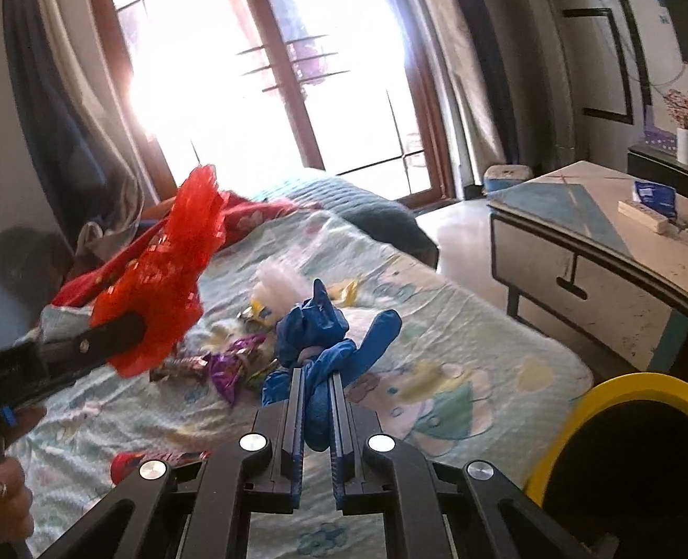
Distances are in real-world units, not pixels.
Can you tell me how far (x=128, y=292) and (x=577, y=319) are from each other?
3.058 ft

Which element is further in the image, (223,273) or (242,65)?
(242,65)

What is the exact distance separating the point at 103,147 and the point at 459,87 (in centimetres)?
188.4

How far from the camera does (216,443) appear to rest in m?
0.216

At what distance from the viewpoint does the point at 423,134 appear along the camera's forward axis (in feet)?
6.273

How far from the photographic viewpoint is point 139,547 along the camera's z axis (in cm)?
3.4

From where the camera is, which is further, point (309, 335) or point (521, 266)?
point (521, 266)

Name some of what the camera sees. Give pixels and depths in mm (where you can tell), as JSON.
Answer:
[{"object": "purple wrapper", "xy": [235, 363], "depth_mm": 268}, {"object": "yellow-rimmed trash bin", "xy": [654, 486]}, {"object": "bed", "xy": [450, 334], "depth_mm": 267}, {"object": "crumpled blue plastic bag", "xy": [324, 334], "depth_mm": 143}]

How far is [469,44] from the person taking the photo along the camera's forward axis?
1340 mm

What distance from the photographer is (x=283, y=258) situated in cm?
48.5

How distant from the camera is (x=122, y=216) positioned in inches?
44.61

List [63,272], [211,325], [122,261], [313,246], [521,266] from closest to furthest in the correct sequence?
[211,325] < [313,246] < [122,261] < [521,266] < [63,272]

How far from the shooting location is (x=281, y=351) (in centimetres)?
14.8

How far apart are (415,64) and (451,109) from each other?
1.197 ft

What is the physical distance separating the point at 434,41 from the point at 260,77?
104.8 centimetres

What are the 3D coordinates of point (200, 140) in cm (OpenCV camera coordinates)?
(-76.6, -77.4, 152.0)

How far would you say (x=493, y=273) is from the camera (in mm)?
983

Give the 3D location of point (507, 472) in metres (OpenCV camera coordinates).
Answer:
(0.106, 0.118, 0.157)
